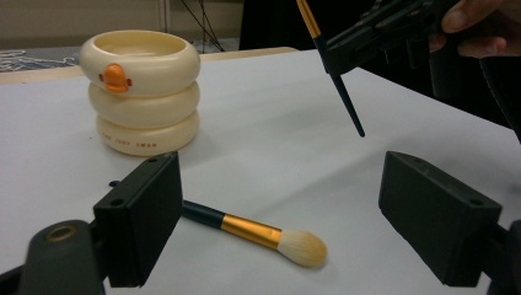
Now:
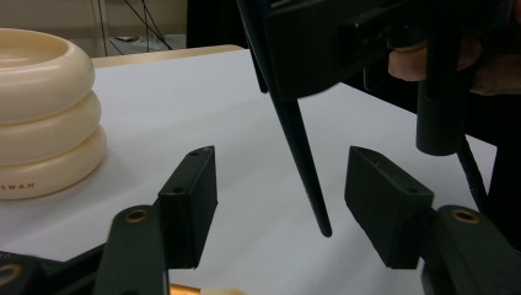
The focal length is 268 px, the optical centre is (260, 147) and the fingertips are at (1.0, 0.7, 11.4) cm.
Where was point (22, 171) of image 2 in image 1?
[149, 134]
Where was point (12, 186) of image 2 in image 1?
[143, 144]
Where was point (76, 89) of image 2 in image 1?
[189, 74]
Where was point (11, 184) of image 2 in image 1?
[143, 143]
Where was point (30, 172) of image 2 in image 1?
[154, 135]
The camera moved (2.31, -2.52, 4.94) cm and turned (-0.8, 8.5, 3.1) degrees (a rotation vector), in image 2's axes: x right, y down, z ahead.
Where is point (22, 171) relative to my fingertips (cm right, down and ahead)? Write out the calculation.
Match in image 1: (149, 134)
Lens distortion: small
Without the rotation = (149, 134) rotated by (0.8, -8.5, -3.1) degrees = (98, 137)
Disparity in x = 98 - 22 = 76 px
Pixels from centre = 98 - 260 = -162 px
Depth = (focal length * move right - pixels from centre * move ahead) / disparity = (268 * 2.31 - (-162) * 4.94) / 76 = (619.08 - (-800.28)) / 76 = 1419.36 / 76 = 18.7 cm
Right of the camera: about -16.8 cm
Down from the camera: about 1.7 cm
From the fingertips = (right, down, depth) - fingertips = (-16.8, 1.7, 18.7) - (1.0, 0.7, 11.4) = (-17.8, 1.0, 7.3) cm
Would the fingertips close on that exact spot? no
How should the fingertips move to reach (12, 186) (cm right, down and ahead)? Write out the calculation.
Match in image 1: (143, 144)
Lens distortion: small
Without the rotation = (143, 144) rotated by (0.8, -8.5, -3.1) degrees = (92, 148)
Disparity in x = 92 - 12 = 80 px
Pixels from centre = 92 - 260 = -168 px
Depth = (focal length * move right - pixels from centre * move ahead) / disparity = (268 * 2.31 - (-168) * 4.94) / 80 = (619.08 - (-829.92)) / 80 = 1449 / 80 = 18.1 cm
Right of the camera: about -16.9 cm
Down from the camera: about 2.6 cm
From the fingertips = (right, down, depth) - fingertips = (-16.9, 2.6, 18.1) - (1.0, 0.7, 11.4) = (-17.9, 1.9, 6.7) cm
Would the fingertips close on that exact spot? no
